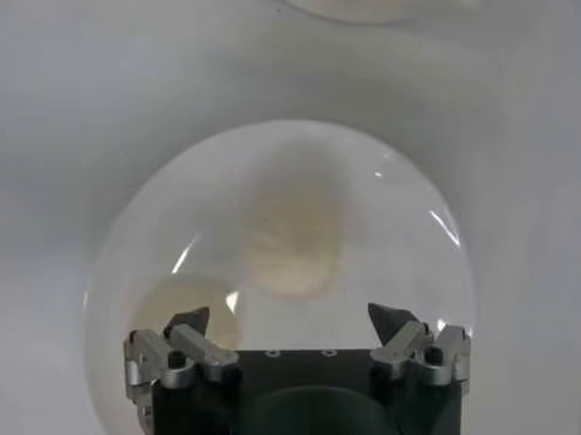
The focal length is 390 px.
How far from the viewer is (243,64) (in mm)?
300

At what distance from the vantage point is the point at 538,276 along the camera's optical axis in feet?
1.260

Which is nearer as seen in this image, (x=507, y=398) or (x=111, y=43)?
(x=111, y=43)

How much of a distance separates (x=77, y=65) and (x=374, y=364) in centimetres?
27.3

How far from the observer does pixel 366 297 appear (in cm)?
33.3

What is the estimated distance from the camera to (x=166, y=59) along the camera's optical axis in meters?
0.285

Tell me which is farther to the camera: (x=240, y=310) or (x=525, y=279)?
(x=525, y=279)

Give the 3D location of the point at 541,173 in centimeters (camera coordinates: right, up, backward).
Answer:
(23.7, 4.2, -37.8)

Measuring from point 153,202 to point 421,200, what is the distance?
210 mm

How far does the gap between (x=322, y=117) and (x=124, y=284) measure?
0.199 metres

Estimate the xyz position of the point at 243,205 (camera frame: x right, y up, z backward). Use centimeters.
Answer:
(-3.7, 0.9, -29.9)

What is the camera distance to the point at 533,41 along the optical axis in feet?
1.207

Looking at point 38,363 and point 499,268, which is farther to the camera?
point 499,268

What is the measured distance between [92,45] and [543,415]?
1.728 ft

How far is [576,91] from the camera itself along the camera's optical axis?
15.09 inches

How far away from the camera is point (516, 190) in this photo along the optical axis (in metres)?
0.372

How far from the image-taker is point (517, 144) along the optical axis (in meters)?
0.369
